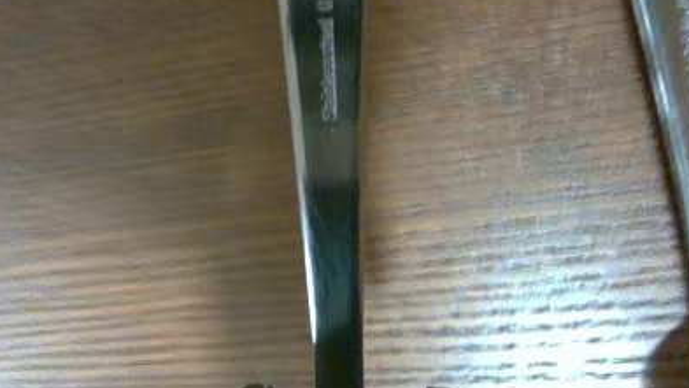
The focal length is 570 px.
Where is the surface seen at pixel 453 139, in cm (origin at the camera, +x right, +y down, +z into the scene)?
(2.0, -1.0, 10.5)

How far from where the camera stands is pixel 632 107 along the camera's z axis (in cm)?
10.1

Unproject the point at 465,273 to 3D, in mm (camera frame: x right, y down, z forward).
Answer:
(24, 16, 113)

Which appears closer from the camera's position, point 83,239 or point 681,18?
point 681,18

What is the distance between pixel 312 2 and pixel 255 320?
6.5cm

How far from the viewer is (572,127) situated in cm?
10.3

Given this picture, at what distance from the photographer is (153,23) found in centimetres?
10.3

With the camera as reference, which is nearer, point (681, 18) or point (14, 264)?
point (681, 18)

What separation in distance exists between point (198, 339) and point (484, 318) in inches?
2.39

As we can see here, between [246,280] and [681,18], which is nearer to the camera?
[681,18]

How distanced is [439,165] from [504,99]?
0.02m

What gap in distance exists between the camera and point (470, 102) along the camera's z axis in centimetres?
10.3

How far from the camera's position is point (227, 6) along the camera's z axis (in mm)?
101

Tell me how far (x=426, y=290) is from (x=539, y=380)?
0.03 metres

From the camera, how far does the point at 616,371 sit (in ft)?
0.38

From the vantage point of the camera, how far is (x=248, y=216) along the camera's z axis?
0.369ft

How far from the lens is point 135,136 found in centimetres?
10.9

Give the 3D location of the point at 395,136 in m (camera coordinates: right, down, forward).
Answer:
(0.009, -0.011, 0.106)

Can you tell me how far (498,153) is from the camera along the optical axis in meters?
0.10
